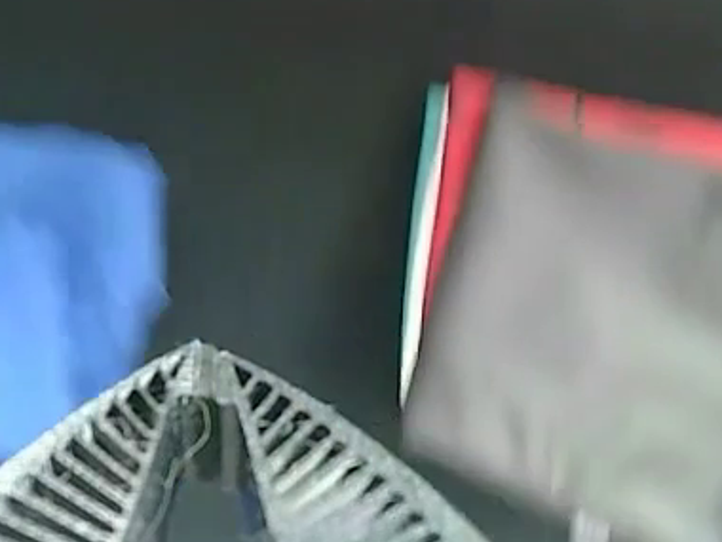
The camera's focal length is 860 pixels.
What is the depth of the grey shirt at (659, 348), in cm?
35.6
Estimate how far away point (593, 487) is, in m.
0.32
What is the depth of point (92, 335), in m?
0.36
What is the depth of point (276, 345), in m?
0.37
